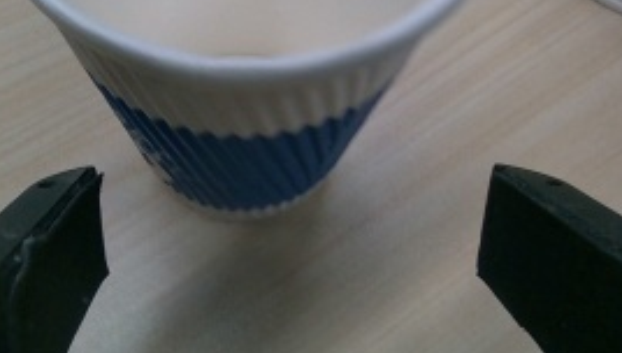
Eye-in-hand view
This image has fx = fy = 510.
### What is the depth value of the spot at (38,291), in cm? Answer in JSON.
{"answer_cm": 6.9}

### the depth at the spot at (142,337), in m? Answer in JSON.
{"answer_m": 0.131}

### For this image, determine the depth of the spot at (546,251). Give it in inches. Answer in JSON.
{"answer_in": 2.9}

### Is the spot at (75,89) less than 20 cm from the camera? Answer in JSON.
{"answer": true}

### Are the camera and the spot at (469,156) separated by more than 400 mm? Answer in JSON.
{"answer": false}

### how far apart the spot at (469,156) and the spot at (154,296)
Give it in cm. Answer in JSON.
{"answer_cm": 10.6}

